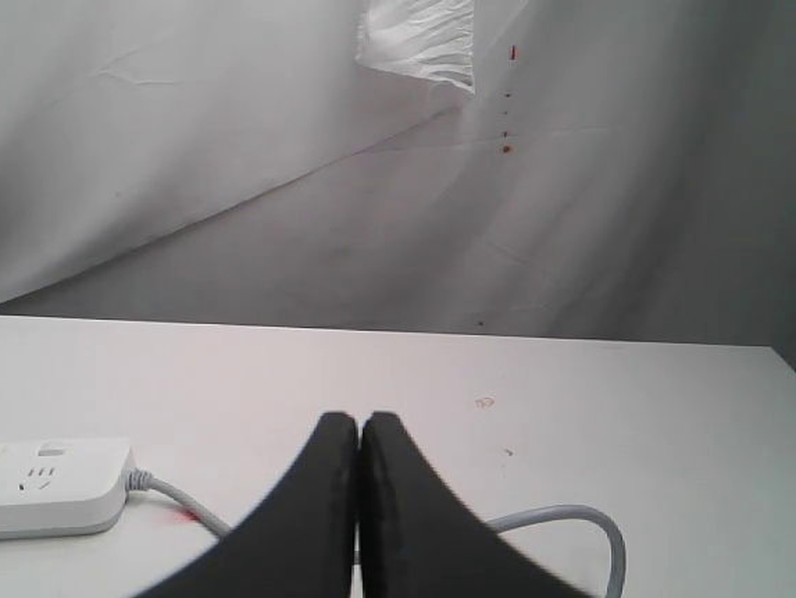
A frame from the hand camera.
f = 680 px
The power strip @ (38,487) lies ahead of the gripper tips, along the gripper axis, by 10 inches.
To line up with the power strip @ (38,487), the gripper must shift left.
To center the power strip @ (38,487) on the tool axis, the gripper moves 7 inches to the left and 7 inches down.
